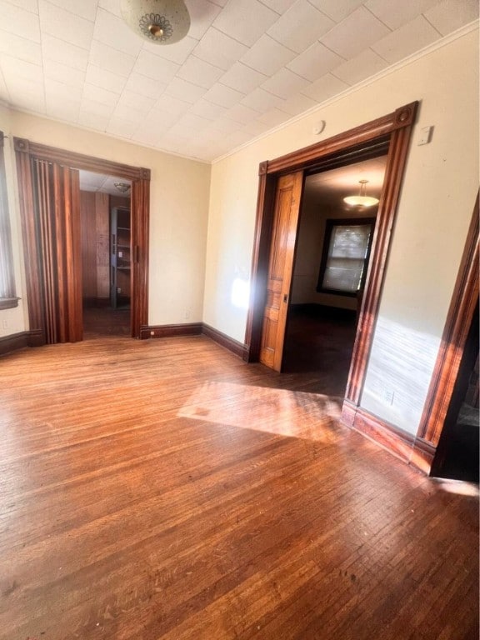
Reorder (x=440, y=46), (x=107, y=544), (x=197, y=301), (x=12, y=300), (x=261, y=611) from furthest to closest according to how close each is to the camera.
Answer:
(x=197, y=301) → (x=12, y=300) → (x=440, y=46) → (x=107, y=544) → (x=261, y=611)

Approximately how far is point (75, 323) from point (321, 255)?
6274 mm

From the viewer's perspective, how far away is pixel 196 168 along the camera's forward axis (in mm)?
4398

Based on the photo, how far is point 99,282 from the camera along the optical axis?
6.61 metres

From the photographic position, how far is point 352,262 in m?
7.14

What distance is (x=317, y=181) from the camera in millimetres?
4980

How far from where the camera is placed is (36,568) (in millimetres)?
1217

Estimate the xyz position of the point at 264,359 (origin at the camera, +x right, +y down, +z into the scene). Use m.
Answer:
(0.34, 0.55, 3.80)

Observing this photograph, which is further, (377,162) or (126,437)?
(377,162)

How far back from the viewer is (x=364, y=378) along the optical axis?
238 centimetres

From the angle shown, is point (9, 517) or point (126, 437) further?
point (126, 437)

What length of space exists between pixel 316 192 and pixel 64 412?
19.0ft

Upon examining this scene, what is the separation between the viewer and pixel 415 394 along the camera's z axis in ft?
6.67

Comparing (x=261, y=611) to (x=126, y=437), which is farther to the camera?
(x=126, y=437)

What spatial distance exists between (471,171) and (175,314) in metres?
4.01

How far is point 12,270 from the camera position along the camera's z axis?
3.40 meters

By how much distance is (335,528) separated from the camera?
1.50 metres

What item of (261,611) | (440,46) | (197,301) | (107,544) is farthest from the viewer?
(197,301)

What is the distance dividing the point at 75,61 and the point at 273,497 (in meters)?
3.55

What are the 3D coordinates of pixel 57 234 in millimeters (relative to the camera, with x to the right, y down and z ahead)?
(-2416, -1133, 3658)

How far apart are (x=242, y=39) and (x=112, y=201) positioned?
17.9 ft

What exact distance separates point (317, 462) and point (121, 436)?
1.49m

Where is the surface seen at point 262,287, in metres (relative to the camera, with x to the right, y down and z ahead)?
(0.31, -0.44, 3.69)
